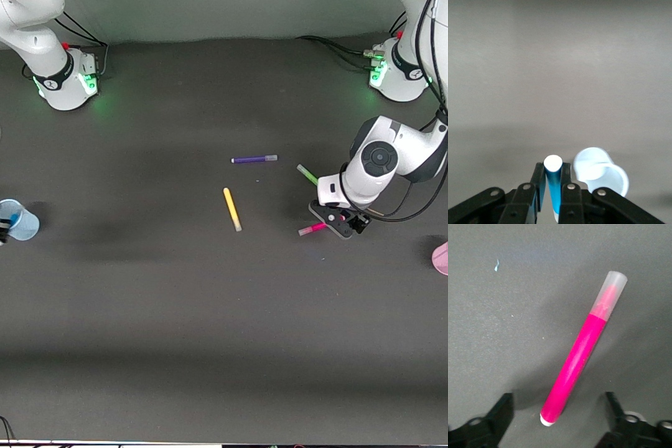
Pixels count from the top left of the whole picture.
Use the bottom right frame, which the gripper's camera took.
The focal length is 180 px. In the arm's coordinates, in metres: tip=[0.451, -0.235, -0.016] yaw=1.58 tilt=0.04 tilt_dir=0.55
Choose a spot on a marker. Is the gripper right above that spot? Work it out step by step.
Marker: at (581, 357)
Where the gripper would land: (560, 406)
Offset right in the picture ≈ 0.019 m
Offset up in the picture ≈ 0.050 m
Picture right, in the arm's axes = (cos(yaw), sin(yaw)) = (cos(1.58), sin(1.58)) = (-0.009, 1.000)
Picture up, in the arm's axes = (-sin(yaw), cos(yaw)) = (-1.000, -0.009)
Move = offset right × picture right + offset up × picture up = 0.019 × (-0.009, 1.000) + 0.050 × (-1.000, -0.009) = (-0.050, 0.019) m
Goal = tip + move = (0.451, -0.235) + (-0.050, 0.019) = (0.401, -0.216) m
Distance to move = √((-0.050)² + 0.019²) = 0.053 m
Lined up (within 0.02 m)? 0.053 ≥ 0.02, so no
